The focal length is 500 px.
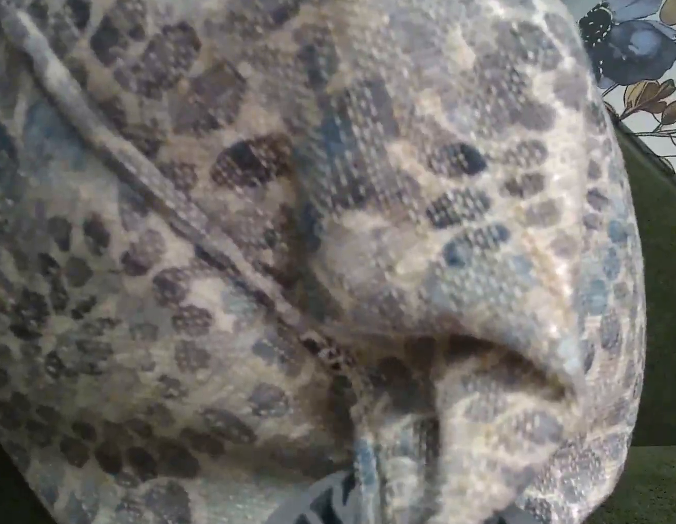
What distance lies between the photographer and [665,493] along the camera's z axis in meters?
0.259

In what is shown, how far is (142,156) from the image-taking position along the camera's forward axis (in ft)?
0.362

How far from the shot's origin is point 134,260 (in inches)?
4.40

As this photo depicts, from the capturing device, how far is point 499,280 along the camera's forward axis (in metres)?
0.088

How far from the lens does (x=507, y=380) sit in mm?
91

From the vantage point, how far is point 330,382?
4.20 inches

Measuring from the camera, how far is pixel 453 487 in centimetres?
8.6

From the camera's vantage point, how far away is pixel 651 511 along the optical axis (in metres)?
0.236
